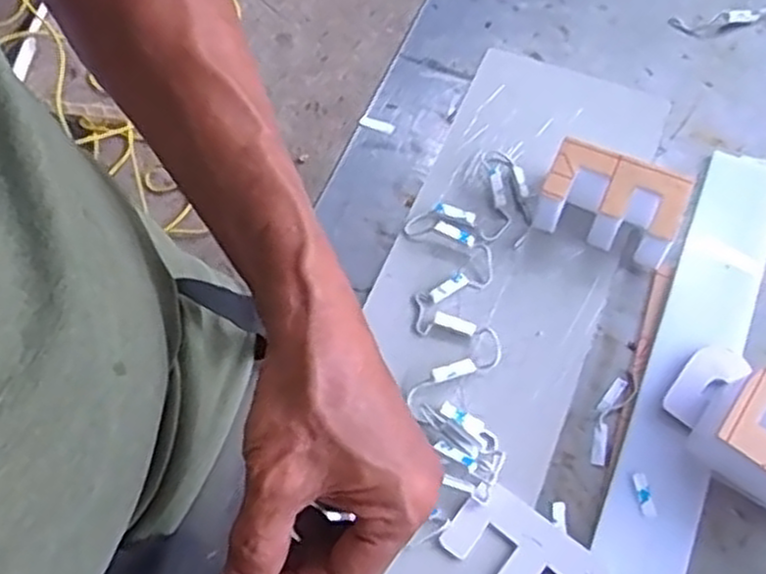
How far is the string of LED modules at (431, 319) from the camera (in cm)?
47.4
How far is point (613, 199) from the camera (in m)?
0.461
